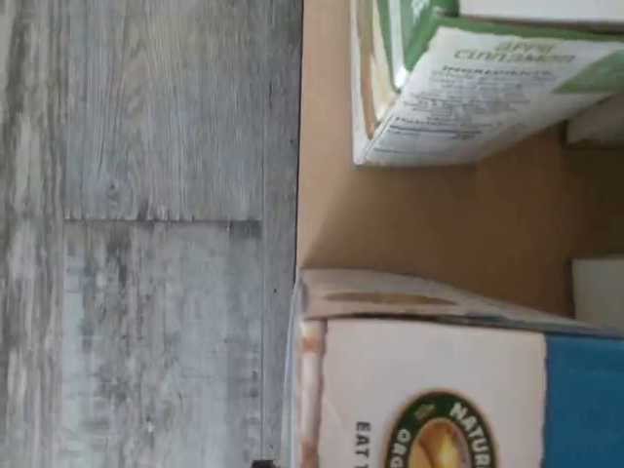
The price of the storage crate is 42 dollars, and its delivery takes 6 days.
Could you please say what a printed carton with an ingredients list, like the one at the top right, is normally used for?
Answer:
Packaging and storing food
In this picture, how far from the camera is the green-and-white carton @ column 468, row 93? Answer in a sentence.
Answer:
The green-and-white carton @ column 468, row 93 is at a depth of 156 mm.
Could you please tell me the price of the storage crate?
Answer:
The storage crate's price is 42 dollars.
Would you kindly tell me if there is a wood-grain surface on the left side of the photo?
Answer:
Yes, there is a grey wood-grain surface on the left side.
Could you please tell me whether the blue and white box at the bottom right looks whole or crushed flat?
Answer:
The blue and white box looks whole and is not crushed flat.
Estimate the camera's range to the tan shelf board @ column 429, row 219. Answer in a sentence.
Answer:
The z-distance from the camera to the tan shelf board @ column 429, row 219 is 310 mm.
